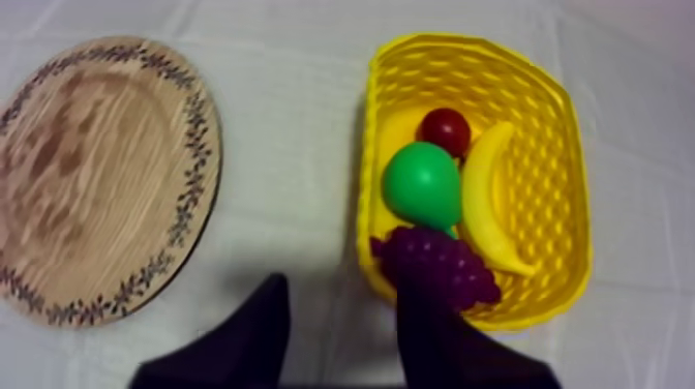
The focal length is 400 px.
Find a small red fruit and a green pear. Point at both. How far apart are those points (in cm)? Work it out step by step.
Small red fruit: at (445, 129), depth ≈ 33.5 cm
Green pear: at (421, 184), depth ≈ 30.6 cm
Gap in the image plane ≈ 5.4 cm
Depth gap = 33.5 − 30.6 = 2.9 cm
Distance = √(gap in the image plane² + depth gap²) = √(5.4² + 2.9²) = 6.1 cm
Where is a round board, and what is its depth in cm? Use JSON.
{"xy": [87, 170], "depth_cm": 32.1}
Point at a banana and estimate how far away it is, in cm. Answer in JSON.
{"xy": [478, 201], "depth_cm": 32.5}
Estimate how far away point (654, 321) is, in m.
0.357
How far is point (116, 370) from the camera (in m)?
0.276
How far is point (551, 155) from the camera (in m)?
0.319
